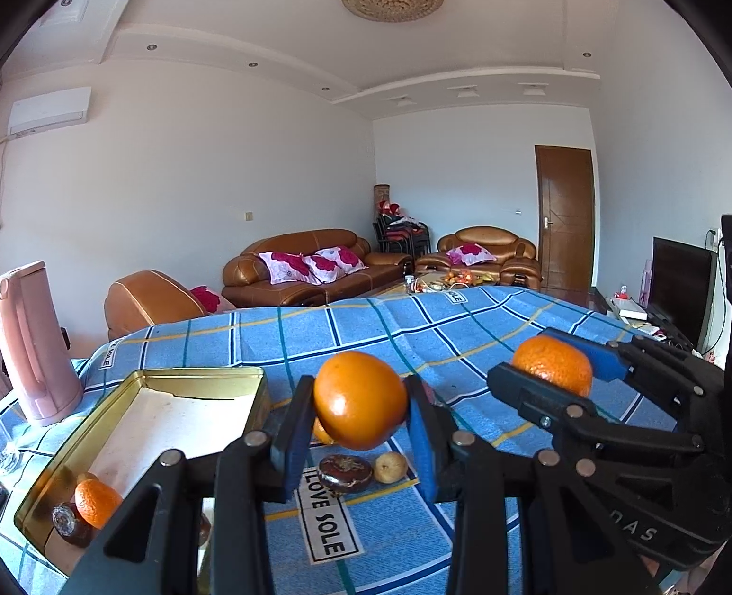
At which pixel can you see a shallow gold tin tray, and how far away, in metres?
[146,403], 0.266 metres

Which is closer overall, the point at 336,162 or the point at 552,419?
the point at 552,419

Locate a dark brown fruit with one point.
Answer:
[72, 527]

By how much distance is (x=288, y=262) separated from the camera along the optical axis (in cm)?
246.8

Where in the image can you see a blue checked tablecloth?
[415, 328]

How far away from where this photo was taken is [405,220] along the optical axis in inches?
156.39

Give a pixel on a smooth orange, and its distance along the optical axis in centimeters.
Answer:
(361, 399), 9.2 centimeters

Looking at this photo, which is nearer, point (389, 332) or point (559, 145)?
point (389, 332)

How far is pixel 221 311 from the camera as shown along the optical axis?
1783 mm

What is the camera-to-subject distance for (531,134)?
3.159 metres

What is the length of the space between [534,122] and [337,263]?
348.6 cm

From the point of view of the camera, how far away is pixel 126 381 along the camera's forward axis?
25.2 cm

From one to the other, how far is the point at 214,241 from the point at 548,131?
14.621 ft

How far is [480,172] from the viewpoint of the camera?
145.18 inches

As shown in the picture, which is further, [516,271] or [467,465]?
[516,271]

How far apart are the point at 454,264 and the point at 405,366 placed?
3.052m

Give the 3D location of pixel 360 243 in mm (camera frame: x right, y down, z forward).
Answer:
(-70, -712, 3760)

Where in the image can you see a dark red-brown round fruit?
(344, 474)

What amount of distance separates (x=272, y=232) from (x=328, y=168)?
1299 mm

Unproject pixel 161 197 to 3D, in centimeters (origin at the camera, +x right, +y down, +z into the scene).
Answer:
(-172.3, -87.0, 189.9)

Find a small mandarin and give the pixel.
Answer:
[96, 503]

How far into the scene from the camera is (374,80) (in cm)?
299.8

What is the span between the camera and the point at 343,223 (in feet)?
12.940
